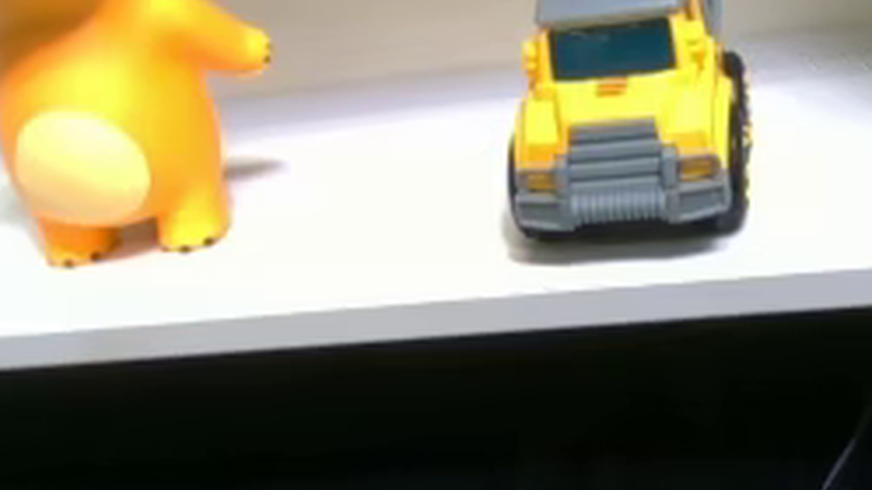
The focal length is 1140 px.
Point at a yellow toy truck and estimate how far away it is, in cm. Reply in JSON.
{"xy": [632, 141], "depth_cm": 28.4}
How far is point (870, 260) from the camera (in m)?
0.287
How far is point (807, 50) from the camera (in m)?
0.424
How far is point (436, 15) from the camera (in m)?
0.462
